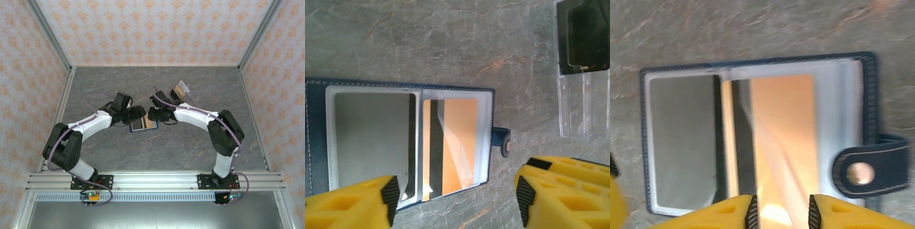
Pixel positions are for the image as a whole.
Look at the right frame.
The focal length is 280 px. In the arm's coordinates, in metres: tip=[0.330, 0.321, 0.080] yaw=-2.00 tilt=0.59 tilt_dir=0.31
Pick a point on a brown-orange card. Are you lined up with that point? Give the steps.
Brown-orange card: at (779, 140)
Spot straight below the gripper: (824, 168)
Error right in the picture ≈ -0.025 m
Error up in the picture ≈ 0.013 m
Picture right, in the arm's axes = (cos(yaw), sin(yaw)) = (cos(-2.00), sin(-2.00)) = (-0.416, -0.909)
Picture up, in the arm's axes = (-sin(yaw), cos(yaw)) = (0.909, -0.416)
Move = error right × picture right + error up × picture up = -0.025 × (-0.416, -0.909) + 0.013 × (0.909, -0.416) = (0.022, 0.017) m
Target = tip + move = (0.330, 0.321) + (0.022, 0.017) = (0.352, 0.338) m
Length of the move = √(0.022² + 0.017²) = 0.028 m
Lined up (within 0.02 m)? 0.028 ≥ 0.02, so no
